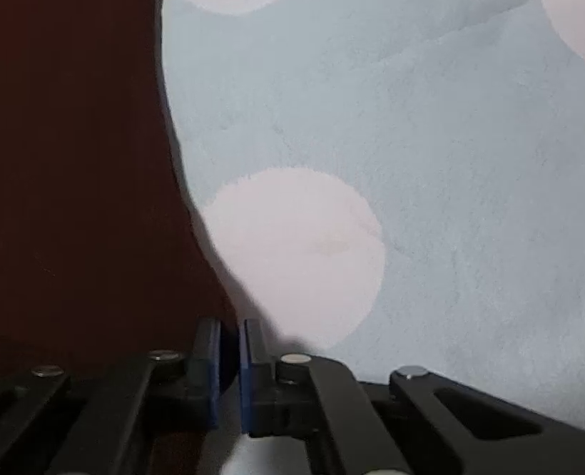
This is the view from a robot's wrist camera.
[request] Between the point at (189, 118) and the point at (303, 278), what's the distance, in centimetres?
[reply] Roughly 8.3cm.
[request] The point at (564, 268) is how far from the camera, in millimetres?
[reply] Roughly 167mm.
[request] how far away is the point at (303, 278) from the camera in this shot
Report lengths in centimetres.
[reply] Roughly 18.7cm.
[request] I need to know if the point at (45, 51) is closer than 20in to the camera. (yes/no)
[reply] Yes.
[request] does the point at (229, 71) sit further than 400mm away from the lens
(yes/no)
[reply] No.
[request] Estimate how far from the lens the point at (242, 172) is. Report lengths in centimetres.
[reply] Roughly 20.3cm.
